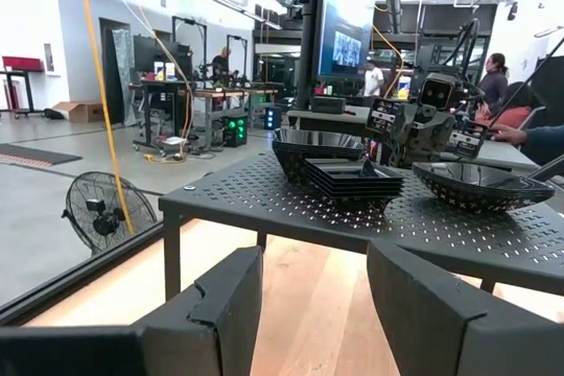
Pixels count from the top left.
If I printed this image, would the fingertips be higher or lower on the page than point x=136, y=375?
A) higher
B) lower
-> A
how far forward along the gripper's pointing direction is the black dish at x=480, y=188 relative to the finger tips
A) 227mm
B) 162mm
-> B
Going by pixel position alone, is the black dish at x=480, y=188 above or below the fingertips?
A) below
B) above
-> B
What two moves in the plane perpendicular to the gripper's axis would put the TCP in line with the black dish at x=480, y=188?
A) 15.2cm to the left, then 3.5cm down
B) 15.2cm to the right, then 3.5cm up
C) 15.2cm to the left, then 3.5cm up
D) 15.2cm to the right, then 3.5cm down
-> D
